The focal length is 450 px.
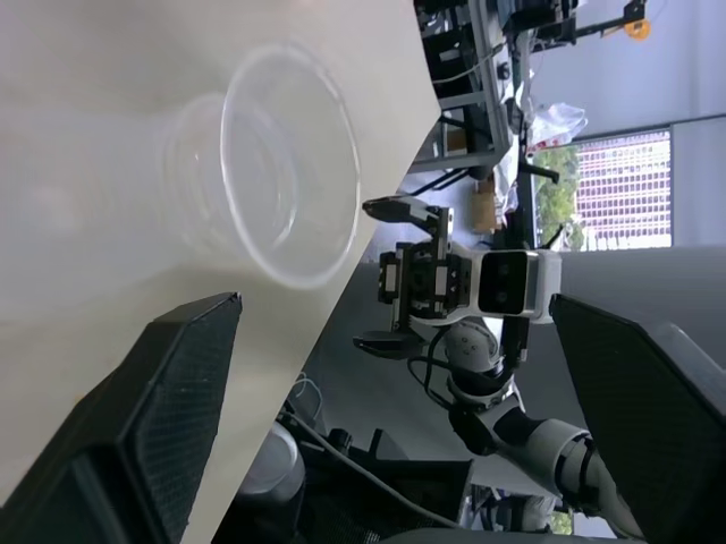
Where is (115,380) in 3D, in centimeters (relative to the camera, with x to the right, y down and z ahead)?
(-3.6, 1.5, 6.4)

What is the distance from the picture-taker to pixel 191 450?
0.07 m

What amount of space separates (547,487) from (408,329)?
0.694 ft

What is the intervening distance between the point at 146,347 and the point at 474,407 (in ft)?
1.35

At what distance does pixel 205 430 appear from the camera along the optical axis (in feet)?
0.27

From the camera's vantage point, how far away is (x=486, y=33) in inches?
46.67

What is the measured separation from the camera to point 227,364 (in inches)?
3.80

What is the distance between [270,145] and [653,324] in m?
0.26

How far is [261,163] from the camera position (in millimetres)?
283

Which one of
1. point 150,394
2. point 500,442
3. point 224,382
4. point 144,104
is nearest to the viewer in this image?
point 150,394

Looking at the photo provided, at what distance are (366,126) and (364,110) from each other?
1.5 centimetres

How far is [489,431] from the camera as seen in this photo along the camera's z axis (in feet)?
1.39

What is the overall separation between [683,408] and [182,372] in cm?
7.4

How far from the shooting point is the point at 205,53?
0.812 feet

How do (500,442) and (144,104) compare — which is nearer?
(144,104)

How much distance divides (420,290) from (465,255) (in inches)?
1.53

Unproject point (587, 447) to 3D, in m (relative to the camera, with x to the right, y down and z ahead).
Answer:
(0.186, 0.145, 0.366)

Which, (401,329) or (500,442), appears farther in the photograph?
(500,442)

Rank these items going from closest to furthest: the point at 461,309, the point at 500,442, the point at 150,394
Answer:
the point at 150,394 → the point at 461,309 → the point at 500,442

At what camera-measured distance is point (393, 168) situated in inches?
20.79

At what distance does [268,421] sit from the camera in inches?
12.00

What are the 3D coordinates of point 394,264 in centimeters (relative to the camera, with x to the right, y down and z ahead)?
(2.2, -0.6, 31.4)
